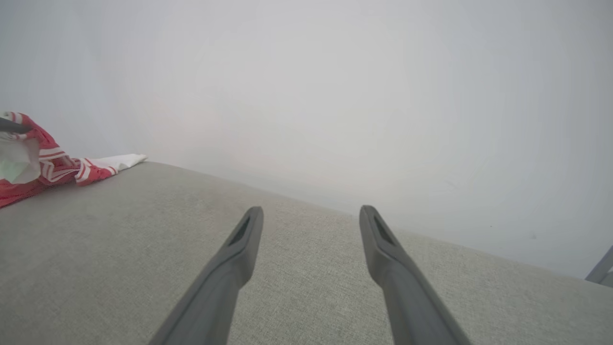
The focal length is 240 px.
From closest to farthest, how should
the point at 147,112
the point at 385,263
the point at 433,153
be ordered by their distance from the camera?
the point at 385,263 < the point at 433,153 < the point at 147,112

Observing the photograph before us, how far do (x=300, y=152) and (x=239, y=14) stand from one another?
275 millimetres

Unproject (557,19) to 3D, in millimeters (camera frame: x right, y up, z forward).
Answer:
(305, 184, 264)

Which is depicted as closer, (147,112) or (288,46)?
(288,46)

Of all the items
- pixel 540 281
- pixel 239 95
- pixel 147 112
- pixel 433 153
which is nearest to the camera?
pixel 540 281

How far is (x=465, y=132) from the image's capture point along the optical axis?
0.357m

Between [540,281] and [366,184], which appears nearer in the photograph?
[540,281]

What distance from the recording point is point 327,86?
0.411 meters

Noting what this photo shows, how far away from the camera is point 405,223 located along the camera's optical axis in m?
0.467

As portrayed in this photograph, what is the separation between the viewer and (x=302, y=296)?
0.234 metres

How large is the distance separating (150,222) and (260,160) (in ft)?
0.860

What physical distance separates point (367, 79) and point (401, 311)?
37.7 cm

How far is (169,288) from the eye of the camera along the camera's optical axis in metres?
0.240

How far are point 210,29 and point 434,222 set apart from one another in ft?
1.846

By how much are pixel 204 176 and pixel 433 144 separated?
0.424 meters

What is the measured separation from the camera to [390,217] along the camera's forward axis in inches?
18.73

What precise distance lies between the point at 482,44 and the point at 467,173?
0.191 m

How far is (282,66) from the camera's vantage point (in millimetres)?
426

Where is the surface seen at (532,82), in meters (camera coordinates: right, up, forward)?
(0.302, 0.119, 0.300)

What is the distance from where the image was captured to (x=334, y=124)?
438 millimetres

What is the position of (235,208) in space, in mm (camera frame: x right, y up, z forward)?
(-109, -57, 374)

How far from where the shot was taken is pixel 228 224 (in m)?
0.334
